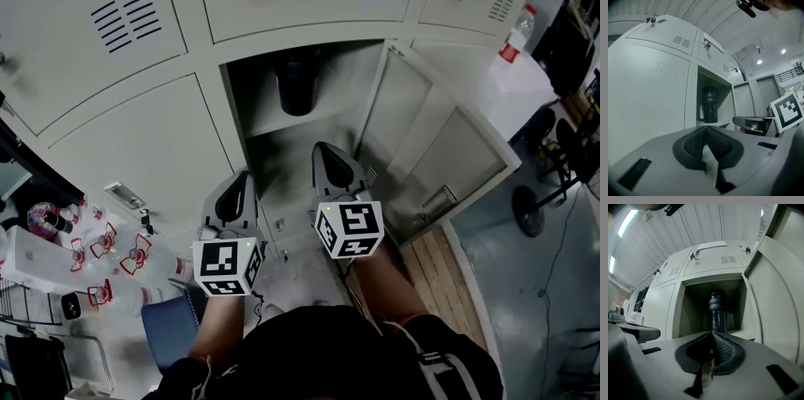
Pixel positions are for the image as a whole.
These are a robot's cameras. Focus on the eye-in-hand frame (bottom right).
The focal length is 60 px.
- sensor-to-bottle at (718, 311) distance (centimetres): 22
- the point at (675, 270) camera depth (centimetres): 29
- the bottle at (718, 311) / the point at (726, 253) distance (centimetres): 31
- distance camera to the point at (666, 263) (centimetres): 40
